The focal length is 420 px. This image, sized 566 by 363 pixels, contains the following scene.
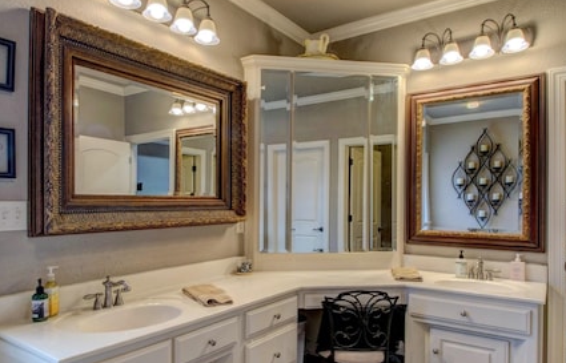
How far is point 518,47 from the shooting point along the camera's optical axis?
268cm

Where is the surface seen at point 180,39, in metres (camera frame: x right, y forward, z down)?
(-0.58, 2.44, -0.81)

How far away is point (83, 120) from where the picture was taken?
1933 millimetres

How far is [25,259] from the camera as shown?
5.62 ft

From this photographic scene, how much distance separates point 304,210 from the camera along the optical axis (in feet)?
9.73

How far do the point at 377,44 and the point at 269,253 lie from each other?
5.95 ft

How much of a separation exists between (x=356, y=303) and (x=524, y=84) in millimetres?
1757

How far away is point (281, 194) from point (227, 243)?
0.51 meters

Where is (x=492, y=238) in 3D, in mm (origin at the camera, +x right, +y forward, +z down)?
(1387, 2807, 384)

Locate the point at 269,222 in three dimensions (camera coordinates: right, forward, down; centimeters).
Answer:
(-9, 289, 29)

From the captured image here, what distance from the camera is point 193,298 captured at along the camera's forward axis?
2.07m

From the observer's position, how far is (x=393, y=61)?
3.24 m

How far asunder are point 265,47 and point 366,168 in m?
1.16

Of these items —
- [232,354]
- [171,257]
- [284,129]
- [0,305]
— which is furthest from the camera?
[284,129]

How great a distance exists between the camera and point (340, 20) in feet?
11.0

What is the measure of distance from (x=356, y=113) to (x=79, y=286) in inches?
84.1

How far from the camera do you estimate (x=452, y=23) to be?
9.96 feet

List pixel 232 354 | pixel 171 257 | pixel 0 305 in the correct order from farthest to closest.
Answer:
pixel 171 257 → pixel 232 354 → pixel 0 305

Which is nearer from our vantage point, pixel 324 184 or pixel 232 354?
pixel 232 354

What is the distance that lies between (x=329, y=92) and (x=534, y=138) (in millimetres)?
1354

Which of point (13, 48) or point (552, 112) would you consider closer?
point (13, 48)

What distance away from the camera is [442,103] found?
3.05m
